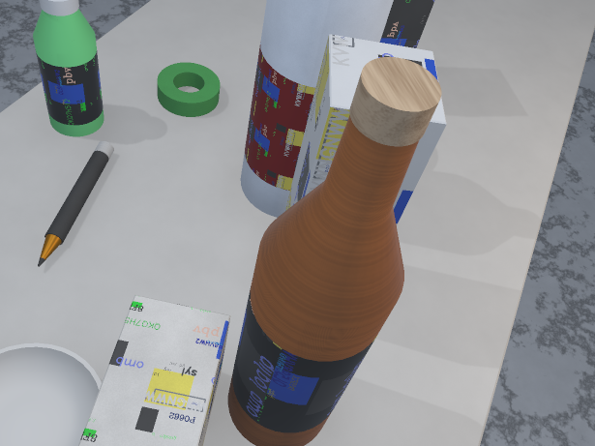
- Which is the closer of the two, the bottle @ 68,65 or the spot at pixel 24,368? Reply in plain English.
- Weighing the bottle @ 68,65 against the spot at pixel 24,368 for camera distance, the nearer is the spot at pixel 24,368.
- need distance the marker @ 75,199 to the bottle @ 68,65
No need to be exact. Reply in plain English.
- Measured point to point, the marker @ 75,199 and the bottle @ 68,65 are 5 inches apart.
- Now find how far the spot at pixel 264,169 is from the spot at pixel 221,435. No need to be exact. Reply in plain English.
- A string stretched from the spot at pixel 221,435 to the spot at pixel 264,169 would measure 9 inches.
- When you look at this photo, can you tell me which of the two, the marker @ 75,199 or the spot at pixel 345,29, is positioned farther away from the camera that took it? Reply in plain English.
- Comparing the marker @ 75,199 with the spot at pixel 345,29, the object at greater depth is the marker @ 75,199.
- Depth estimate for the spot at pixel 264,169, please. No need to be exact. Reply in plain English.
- The distance between the lens and the spot at pixel 264,169 is 20 inches.
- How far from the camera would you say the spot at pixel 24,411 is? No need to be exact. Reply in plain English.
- From where the picture was taken, the spot at pixel 24,411 is about 16 inches away.
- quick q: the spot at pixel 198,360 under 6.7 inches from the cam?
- No
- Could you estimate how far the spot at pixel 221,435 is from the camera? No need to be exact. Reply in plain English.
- Seen from the camera, the spot at pixel 221,435 lies at a depth of 17 inches.
